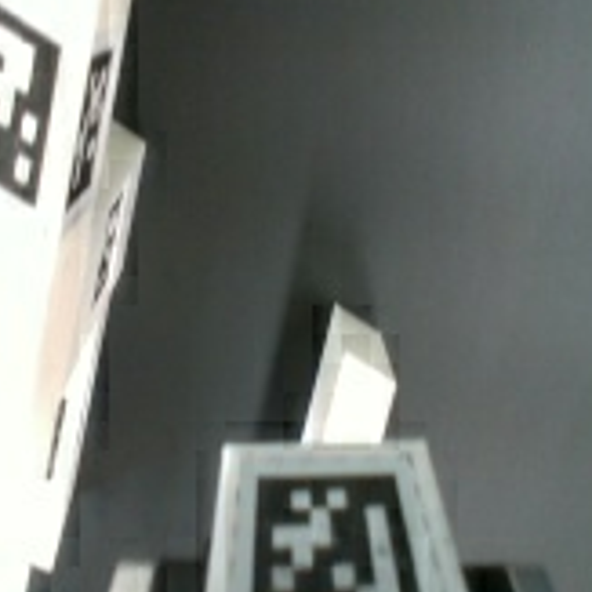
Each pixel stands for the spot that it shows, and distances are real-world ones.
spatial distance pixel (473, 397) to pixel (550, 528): 0.051 meters.
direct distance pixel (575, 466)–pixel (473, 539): 0.047 meters.
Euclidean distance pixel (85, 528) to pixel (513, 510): 0.184 meters.
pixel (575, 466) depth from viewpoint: 0.250 meters.
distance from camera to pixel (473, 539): 0.253 meters.
